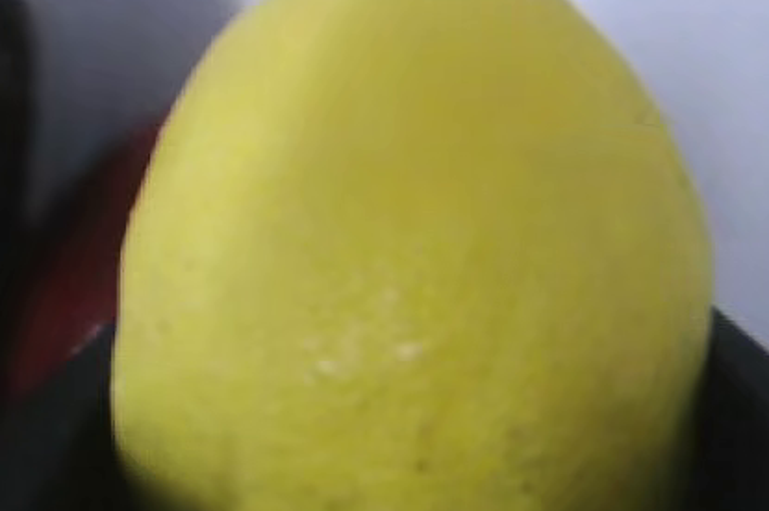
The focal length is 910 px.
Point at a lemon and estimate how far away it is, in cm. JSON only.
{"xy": [414, 306], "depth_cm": 7.2}
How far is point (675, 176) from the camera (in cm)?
9.2
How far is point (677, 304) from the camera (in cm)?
8.6
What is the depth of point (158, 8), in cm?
23.7
